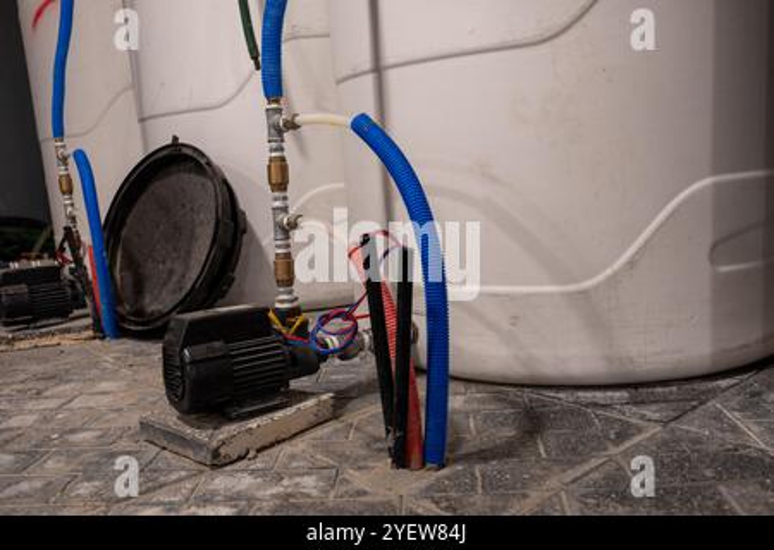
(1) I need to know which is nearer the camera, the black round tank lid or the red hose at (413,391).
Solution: the red hose
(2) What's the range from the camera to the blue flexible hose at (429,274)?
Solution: 1.18 m
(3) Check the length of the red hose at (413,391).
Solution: 0.32 m
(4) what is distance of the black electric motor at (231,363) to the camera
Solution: 1.33 m
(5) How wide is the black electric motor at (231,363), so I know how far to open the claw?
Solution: 0.17 m
